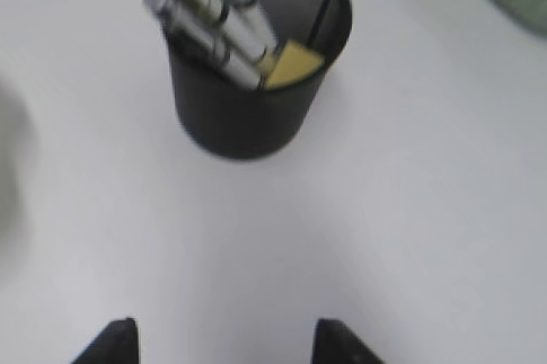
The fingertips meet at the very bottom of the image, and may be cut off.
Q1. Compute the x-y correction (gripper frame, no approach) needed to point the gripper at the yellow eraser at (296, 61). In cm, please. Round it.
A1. right 3 / up 5

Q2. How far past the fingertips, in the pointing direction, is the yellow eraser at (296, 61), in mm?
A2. 162

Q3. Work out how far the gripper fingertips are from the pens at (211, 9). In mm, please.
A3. 167

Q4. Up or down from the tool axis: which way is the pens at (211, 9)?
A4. up

